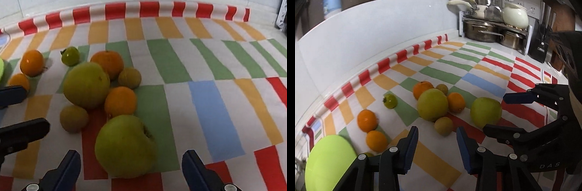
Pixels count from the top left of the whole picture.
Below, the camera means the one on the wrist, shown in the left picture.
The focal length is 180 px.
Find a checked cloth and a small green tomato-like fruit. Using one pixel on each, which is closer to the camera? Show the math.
Checked cloth: pixel (201, 101), depth ≈ 19.6 cm
Small green tomato-like fruit: pixel (71, 55), depth ≈ 24.0 cm
Depths: 19.6 < 24.0
Closer to the camera: checked cloth
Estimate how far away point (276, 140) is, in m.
0.151
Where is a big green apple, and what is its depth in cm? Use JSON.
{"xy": [125, 146], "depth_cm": 11.6}
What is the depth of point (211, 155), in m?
0.151
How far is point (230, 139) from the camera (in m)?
0.160
